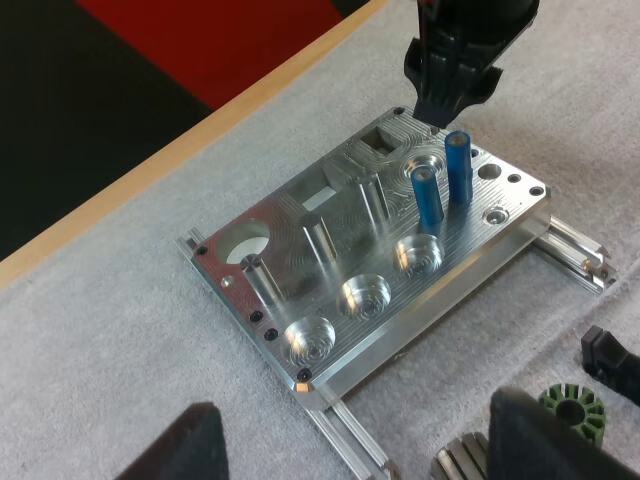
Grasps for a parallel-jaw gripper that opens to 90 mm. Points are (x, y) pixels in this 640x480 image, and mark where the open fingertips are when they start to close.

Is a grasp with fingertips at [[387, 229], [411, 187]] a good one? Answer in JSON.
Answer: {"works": false, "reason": "slips"}

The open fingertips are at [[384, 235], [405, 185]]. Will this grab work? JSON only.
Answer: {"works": false, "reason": "slips"}

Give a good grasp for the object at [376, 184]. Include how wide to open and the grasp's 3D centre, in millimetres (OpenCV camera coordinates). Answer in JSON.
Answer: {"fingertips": [[350, 213], [399, 198]], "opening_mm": 40, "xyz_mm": [33, -34, 467]}

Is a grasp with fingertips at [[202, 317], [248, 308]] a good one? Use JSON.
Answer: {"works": false, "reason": "misses"}

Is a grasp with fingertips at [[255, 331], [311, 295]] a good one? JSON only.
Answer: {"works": false, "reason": "misses"}

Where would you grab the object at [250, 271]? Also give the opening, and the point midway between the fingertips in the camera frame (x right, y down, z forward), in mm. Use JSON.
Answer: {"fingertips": [[242, 300], [287, 274]], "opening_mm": 38, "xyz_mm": [-49, 26, 443]}

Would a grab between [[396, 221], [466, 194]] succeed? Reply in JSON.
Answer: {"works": false, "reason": "blocked"}

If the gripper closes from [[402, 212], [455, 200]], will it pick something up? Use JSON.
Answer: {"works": true}

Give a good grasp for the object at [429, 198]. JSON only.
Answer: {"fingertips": [[404, 185], [453, 223]]}

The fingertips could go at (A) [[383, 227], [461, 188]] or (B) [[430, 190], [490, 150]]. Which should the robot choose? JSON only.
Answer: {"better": "B", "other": "finger_hits_object"}

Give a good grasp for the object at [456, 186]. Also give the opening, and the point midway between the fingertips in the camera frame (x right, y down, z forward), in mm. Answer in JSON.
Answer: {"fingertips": [[422, 189], [496, 149]], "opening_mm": 63, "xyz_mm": [93, -60, 447]}

